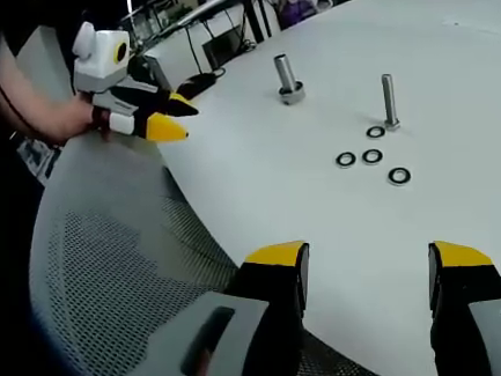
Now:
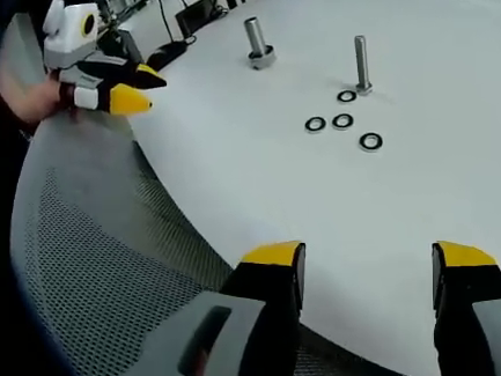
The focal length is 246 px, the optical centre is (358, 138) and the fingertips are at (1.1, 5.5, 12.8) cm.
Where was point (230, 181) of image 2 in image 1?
[261, 210]
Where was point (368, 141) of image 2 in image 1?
[397, 175]
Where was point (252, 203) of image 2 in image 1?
[283, 232]
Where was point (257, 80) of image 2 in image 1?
[287, 115]
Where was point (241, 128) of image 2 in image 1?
[272, 161]
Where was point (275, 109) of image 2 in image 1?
[306, 144]
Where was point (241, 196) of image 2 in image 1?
[271, 225]
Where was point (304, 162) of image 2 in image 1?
[335, 195]
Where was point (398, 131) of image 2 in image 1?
[425, 163]
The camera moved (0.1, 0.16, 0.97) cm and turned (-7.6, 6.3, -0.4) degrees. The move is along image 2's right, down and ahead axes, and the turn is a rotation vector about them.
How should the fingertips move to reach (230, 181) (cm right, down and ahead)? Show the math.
Match in image 1: (261, 210)
Lens distortion: too large to triangulate
Estimated depth ≈ 19.0 cm
Right of the camera ≈ -11.1 cm
Down from the camera ≈ 3.7 cm
Offset = (right, down, depth) − fingertips = (-11.1, 3.7, 19.0) − (1.1, 5.5, 12.8) = (-12.2, -1.8, 6.2) cm
If I closed now, would that point be between the fingertips? no
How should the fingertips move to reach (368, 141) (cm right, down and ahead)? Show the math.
Match in image 1: (397, 175)
Lens distortion: small
Corrected for the turn = (397, 175) rotated by (7.6, -6.3, 0.4) degrees = (369, 142)
Disparity in x = 369 − 368 = 1 px, too small to triangulate
Estimated depth ≈ 20.6 cm
Right of the camera = (x − centre x) × depth / focal length = (368 − 358) × 20.6 / 246 = 0.8 cm
Down from the camera = (y − centre y) × depth / focal length = (141 − 138) × 20.6 / 246 = 0.3 cm
Offset = (right, down, depth) − fingertips = (0.8, 0.3, 20.6) − (1.1, 5.5, 12.8) = (-0.3, -5.2, 7.8) cm
If I closed now, would that point be between the fingertips? no
